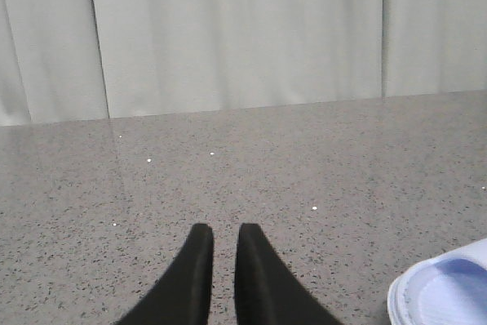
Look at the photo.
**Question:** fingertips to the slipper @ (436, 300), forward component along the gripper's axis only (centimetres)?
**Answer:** 6.3 cm in the pointing direction.

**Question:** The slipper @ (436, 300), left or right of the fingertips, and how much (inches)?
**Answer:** 4.2 in right, approximately.

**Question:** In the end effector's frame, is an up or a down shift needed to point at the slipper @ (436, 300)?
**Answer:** It's down in the gripper's frame.

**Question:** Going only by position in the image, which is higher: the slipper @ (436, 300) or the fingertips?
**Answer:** The fingertips are higher in the image.

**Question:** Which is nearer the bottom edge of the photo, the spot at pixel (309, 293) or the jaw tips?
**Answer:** The spot at pixel (309, 293) is closer to the bottom edge than the jaw tips.

